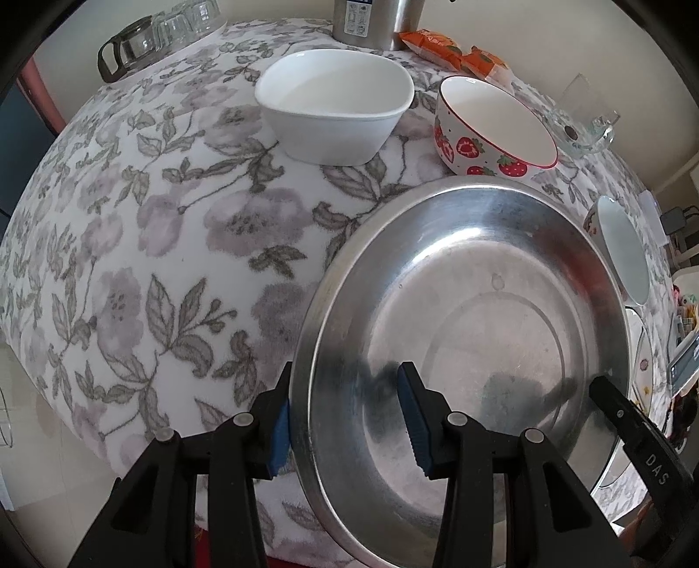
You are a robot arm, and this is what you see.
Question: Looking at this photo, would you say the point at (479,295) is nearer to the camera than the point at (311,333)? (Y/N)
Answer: N

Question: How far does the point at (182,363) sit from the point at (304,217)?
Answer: Around 12.8 centimeters

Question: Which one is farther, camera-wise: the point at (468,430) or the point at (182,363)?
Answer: The point at (182,363)

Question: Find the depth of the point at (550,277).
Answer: Around 15.2 centimeters

